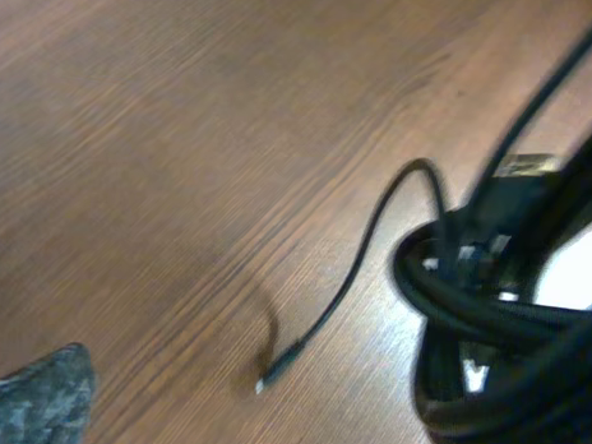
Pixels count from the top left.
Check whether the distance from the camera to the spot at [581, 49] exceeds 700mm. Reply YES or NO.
NO.
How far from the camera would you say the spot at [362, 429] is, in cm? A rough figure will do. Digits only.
31
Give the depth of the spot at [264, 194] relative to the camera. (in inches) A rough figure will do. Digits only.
14
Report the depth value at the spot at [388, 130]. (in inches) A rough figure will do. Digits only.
16
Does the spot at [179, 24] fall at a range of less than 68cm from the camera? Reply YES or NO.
YES.
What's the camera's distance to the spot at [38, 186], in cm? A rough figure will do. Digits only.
31
